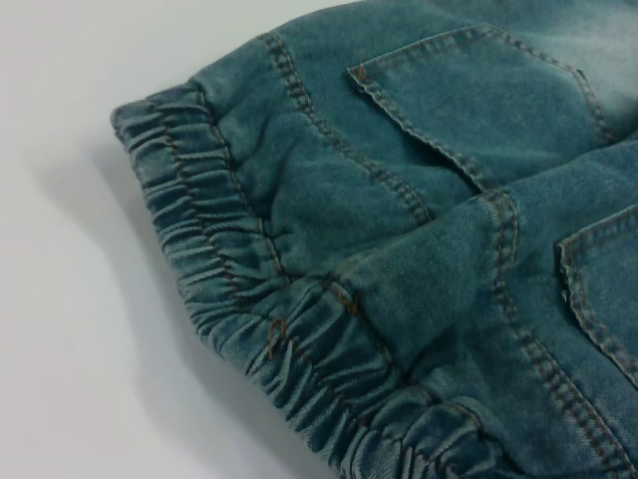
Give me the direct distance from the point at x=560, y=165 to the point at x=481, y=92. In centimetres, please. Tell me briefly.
Approximately 6.0 cm.
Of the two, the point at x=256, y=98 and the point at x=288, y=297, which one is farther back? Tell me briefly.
The farther one is the point at x=256, y=98.
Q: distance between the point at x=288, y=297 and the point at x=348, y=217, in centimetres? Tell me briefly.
Close to 4.8 cm.
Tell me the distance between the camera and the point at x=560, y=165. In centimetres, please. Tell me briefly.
It's 31.3 cm away.
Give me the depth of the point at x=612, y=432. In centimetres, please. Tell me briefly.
That's 24.4 cm.
